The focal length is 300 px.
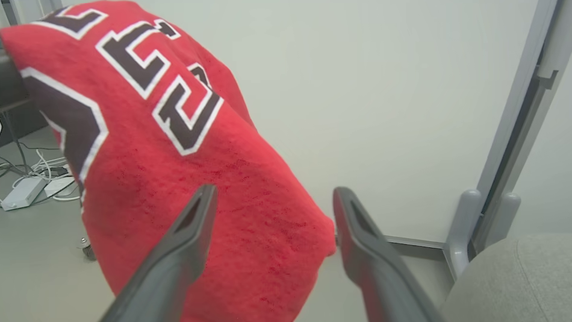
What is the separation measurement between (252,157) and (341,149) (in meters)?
0.562

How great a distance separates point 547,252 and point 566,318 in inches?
3.87

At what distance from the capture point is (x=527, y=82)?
54.0cm

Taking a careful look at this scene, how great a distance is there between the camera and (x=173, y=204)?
0.122 metres

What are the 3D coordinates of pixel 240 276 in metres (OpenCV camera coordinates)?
(-0.024, 0.059, 0.147)

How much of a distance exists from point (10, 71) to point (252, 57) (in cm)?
56.0

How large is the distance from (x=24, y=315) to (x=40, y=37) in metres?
0.854

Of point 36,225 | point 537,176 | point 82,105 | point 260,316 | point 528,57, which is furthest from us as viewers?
point 36,225

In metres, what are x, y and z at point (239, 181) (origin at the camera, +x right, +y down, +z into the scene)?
(-0.022, 0.010, 0.135)

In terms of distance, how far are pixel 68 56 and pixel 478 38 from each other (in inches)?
24.38

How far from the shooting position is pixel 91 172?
0.110 m

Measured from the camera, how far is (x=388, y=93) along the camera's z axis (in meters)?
0.600

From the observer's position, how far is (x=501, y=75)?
1.783ft

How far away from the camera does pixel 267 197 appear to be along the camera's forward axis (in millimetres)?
140

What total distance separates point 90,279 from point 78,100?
0.825m

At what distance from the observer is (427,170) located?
65.7 centimetres

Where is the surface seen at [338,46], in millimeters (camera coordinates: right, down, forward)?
(99, -221, 582)

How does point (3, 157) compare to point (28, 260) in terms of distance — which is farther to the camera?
point (3, 157)

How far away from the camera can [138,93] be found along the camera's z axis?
4.50 inches

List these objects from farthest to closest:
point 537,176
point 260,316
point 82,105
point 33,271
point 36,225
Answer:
point 36,225
point 33,271
point 537,176
point 260,316
point 82,105

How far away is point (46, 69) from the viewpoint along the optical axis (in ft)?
0.330

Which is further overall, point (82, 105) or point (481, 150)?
point (481, 150)

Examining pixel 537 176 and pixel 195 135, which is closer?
pixel 195 135
